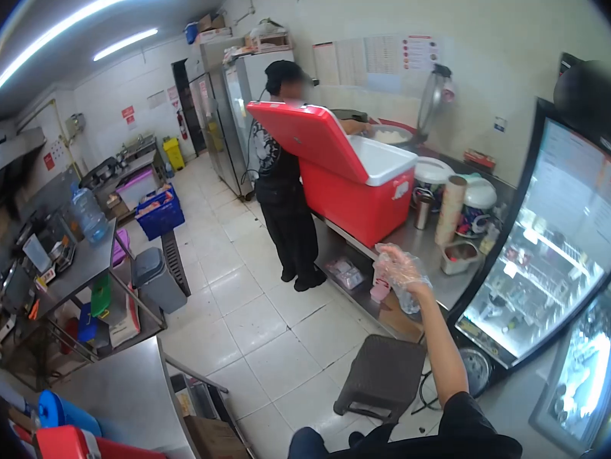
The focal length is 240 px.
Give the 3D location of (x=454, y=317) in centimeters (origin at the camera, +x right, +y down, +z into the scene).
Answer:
(79.8, 48.1, 101.6)

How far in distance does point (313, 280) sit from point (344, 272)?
0.257 m

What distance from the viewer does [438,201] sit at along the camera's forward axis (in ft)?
3.512

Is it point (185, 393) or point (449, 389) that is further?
point (185, 393)

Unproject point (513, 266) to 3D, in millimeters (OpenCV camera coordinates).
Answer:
(909, 168, 717)

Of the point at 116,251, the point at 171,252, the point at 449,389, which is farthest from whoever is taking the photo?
the point at 171,252

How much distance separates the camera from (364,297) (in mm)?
1505

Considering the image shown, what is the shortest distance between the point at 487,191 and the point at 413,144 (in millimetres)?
495

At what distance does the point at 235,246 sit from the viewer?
2392 millimetres

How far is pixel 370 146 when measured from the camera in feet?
3.404

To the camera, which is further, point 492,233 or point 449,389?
point 492,233

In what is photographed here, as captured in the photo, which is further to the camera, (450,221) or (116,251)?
(116,251)

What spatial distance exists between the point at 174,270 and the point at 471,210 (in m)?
2.500

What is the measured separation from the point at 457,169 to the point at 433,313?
117.0cm

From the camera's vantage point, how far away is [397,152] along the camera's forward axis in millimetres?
956

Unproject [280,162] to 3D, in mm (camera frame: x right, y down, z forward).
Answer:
(-120, -315, 1081)

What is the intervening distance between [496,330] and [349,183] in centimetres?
128.0

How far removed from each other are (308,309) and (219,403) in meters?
0.944

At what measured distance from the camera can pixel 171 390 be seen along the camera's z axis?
0.600m

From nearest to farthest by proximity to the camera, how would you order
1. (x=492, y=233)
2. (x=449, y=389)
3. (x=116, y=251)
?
(x=449, y=389) → (x=492, y=233) → (x=116, y=251)

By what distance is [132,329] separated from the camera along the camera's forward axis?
145.7 cm

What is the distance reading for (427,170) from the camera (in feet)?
3.387

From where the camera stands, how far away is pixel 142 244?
246.4cm
